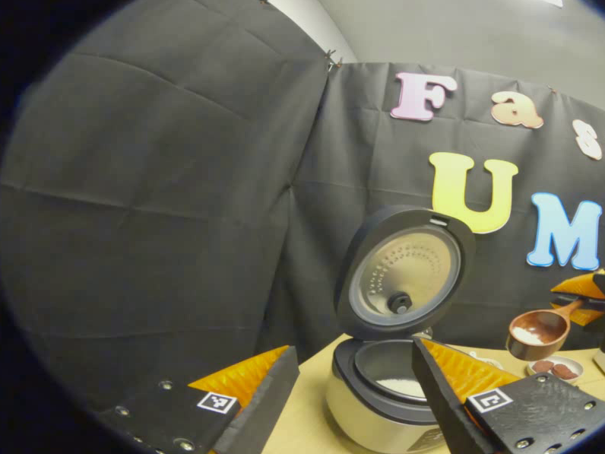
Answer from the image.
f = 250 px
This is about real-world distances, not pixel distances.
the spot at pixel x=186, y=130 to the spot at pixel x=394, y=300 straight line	73.0 cm
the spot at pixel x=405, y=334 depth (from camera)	40.9 cm
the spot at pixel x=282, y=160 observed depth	91.3 cm
